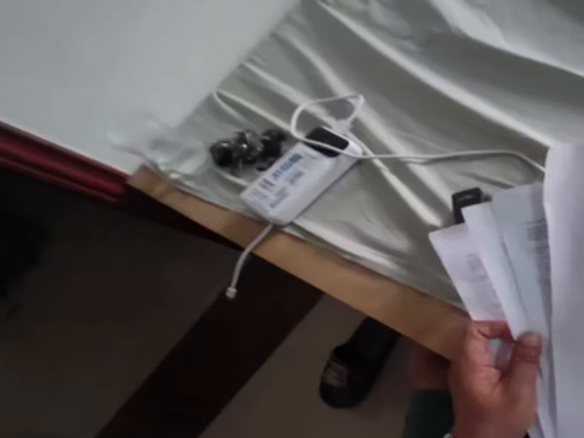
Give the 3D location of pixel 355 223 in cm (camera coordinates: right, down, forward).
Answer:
(6.1, 0.3, 50.4)

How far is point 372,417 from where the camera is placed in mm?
878

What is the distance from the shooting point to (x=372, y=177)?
1.701 feet

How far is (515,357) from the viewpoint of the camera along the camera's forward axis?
10.47 inches

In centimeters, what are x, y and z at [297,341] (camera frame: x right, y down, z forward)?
(-0.7, 39.6, 116.2)

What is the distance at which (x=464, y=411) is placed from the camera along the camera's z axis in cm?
26.9

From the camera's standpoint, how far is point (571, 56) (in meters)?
0.442

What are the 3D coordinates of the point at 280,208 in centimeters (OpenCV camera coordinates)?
(-1.1, -1.4, 55.0)

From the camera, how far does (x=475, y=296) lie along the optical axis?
314 mm

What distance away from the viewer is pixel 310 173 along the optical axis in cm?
54.3

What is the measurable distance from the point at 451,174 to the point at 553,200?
20.8 cm

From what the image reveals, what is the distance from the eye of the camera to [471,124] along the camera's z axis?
1.562 feet

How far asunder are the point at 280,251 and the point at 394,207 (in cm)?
15.4

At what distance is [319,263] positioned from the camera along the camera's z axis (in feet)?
1.667

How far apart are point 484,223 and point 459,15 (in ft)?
1.417
